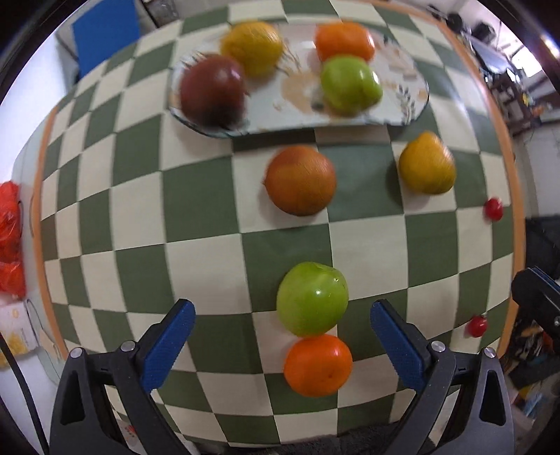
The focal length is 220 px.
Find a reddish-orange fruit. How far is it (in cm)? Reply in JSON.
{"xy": [301, 180], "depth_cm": 13.7}
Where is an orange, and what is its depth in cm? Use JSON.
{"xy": [317, 366], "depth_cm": 15.2}
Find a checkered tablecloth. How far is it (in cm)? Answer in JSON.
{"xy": [210, 266], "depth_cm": 19.2}
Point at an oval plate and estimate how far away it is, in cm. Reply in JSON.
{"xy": [266, 119], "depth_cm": 17.6}
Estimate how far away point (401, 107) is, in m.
0.165
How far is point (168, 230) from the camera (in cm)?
19.2
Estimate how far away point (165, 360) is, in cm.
6.8
